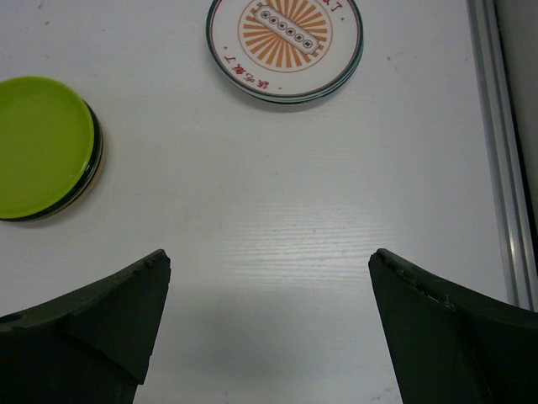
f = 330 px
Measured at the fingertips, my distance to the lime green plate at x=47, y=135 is 33 centimetres.
